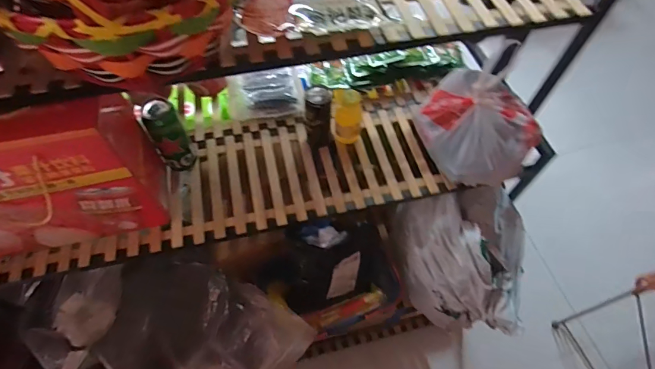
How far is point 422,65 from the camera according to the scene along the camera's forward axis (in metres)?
0.923

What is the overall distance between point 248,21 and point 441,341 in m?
1.178

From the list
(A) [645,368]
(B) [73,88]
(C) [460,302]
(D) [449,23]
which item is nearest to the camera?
(B) [73,88]

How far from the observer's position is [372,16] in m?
0.550

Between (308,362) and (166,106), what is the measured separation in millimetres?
953

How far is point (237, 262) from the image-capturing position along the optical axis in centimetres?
80.8

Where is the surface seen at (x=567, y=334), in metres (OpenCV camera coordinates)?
(0.819, 0.510, 1.289)

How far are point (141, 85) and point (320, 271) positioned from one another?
22.48 inches

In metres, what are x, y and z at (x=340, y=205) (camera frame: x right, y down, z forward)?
(0.027, 0.042, 0.769)

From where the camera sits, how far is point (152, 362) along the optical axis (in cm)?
77.7

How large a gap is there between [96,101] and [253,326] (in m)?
0.515

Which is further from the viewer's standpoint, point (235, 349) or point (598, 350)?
point (598, 350)

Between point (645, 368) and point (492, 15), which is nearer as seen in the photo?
point (492, 15)

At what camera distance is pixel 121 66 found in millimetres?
436

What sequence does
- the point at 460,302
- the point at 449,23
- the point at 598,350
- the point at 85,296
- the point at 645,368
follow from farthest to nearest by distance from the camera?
the point at 598,350
the point at 645,368
the point at 460,302
the point at 85,296
the point at 449,23

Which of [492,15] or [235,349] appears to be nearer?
[492,15]

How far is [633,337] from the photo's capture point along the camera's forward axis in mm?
1097

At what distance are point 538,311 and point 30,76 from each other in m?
1.557

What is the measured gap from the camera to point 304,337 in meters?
0.773

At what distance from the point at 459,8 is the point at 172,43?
44.0cm

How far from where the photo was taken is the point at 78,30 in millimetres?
373

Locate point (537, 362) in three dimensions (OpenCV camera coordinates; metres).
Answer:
(0.727, 0.618, 1.310)

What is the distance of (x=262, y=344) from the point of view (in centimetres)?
77.4
